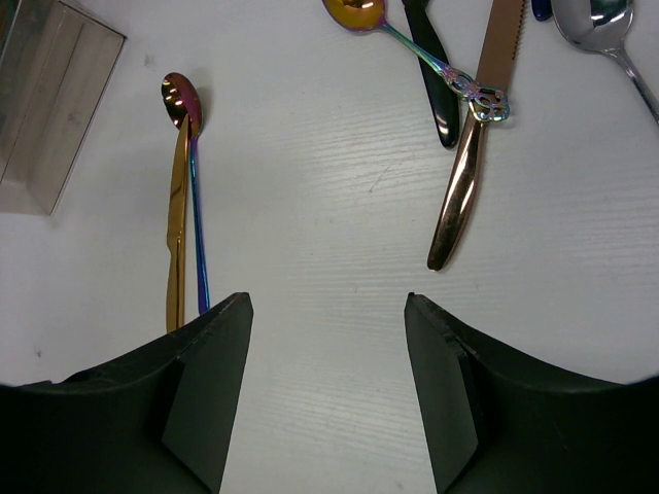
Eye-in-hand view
Which side should I shove the black utensil near (443, 98) from, right or left, so it slides out of the frame across the closer side edge?
Answer:
left
If a robot mixed up left and right and fetched what it thought was the right one of the iridescent spoon near (362, 15) and the silver spoon near (593, 25) in this image, which would it bring, the silver spoon near (593, 25) or the iridescent spoon near (362, 15)?
Answer:
the iridescent spoon
Moving the center of a region of interest from the silver spoon near (593, 25) over to the black utensil near (443, 98), is the horizontal move to the left or right?
Answer:
left
From the camera's perspective, if the gripper moves sideways to knock the gold knife near (497, 54) aside, is the gripper side closest to the gold knife near (497, 54) its left or right?
Answer:
right
Shifting my gaze from the iridescent spoon near (362, 15) to the gold knife near (497, 54) in this shot, do my eyes move right or left?
Answer:
right
